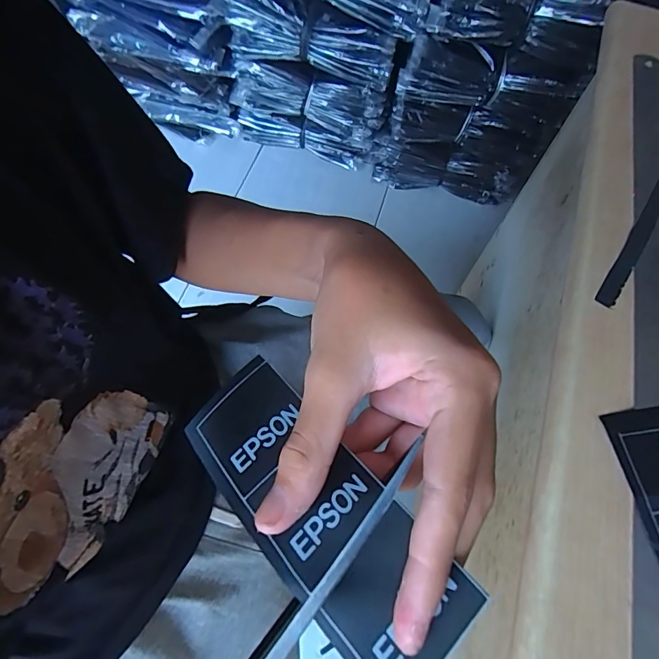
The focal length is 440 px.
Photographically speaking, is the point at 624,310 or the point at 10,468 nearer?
the point at 10,468

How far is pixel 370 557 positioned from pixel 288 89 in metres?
1.15

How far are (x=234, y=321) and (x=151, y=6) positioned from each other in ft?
3.10

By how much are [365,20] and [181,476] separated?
37.48 inches

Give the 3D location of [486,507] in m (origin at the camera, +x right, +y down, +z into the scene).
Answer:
(0.054, 0.060, 0.154)

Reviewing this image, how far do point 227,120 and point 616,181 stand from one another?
114.5 centimetres

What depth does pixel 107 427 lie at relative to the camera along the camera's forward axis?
1.032ft

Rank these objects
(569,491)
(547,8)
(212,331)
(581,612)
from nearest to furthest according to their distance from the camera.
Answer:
(581,612)
(569,491)
(212,331)
(547,8)

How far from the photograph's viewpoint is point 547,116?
34.65 inches

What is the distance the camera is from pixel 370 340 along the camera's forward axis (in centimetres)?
16.4

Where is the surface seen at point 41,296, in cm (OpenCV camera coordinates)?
(-13.3, -1.7, 21.0)

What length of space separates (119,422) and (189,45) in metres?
1.03

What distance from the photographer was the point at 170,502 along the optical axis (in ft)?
1.15

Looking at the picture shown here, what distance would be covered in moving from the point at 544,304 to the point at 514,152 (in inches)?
32.23

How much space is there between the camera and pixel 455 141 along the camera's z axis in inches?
42.14

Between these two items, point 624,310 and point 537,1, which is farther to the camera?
point 537,1

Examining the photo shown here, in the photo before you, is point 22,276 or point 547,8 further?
point 547,8

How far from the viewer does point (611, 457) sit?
0.25 meters

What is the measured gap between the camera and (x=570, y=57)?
76.3 centimetres

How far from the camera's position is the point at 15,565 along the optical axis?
0.852ft

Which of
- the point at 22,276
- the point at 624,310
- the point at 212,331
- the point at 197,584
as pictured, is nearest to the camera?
the point at 22,276

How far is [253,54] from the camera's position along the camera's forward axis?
3.267 ft

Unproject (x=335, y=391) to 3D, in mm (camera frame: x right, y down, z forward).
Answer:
(3, 22, 164)
